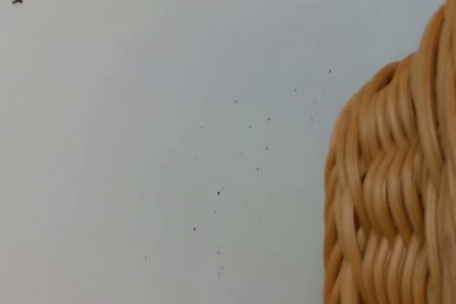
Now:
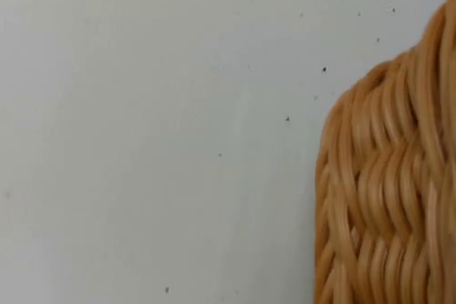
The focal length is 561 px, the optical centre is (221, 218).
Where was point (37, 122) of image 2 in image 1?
[18, 244]
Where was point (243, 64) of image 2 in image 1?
[164, 192]
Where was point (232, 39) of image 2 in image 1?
[155, 176]
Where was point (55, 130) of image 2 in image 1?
[31, 248]
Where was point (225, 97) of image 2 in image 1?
[152, 215]
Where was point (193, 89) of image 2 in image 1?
[129, 212]
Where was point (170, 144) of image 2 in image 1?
[114, 251]
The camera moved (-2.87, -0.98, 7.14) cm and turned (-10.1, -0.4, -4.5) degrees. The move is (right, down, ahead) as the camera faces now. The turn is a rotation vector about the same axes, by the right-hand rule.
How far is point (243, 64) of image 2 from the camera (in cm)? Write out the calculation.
Same point in image 1: (164, 192)
Lens distortion: small
Without the rotation = (164, 192) rotated by (10.1, 0.4, 4.5) degrees = (173, 87)
Parallax in x = 173 − 243 = -70 px
Pixels from centre = 173 − 221 = -48 px
Depth = (focal length × move right − pixels from centre × move ahead) / parallax = (561 × (-2.87) − (-48) × 7.14) / (-70) = (-1610.07 − (-342.72)) / (-70) = -1267.35 / (-70) = 18.1 cm
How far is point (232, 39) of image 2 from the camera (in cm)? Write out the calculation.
Same point in image 1: (155, 176)
Lens distortion: small
Without the rotation = (155, 176) rotated by (10.1, 0.4, 4.5) degrees = (165, 69)
Parallax in x = 165 − 232 = -67 px
Pixels from centre = 165 − 221 = -56 px
Depth = (focal length × move right − pixels from centre × move ahead) / parallax = (561 × (-2.87) − (-56) × 7.14) / (-67) = (-1610.07 − (-399.84)) / (-67) = -1210.23 / (-67) = 18.1 cm
